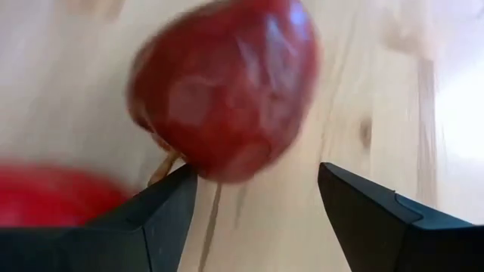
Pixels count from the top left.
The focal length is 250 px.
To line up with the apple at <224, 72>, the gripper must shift left.
